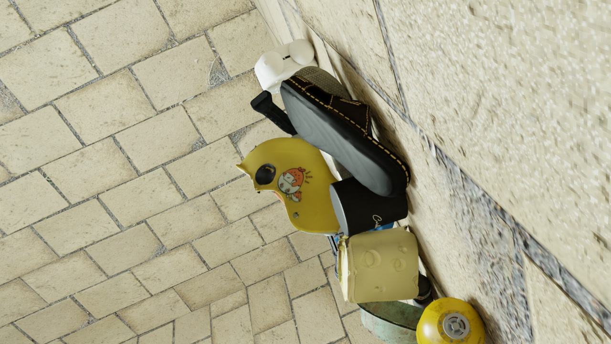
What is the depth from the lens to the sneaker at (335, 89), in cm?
72.9
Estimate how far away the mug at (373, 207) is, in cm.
62.9
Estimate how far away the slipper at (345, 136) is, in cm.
59.8
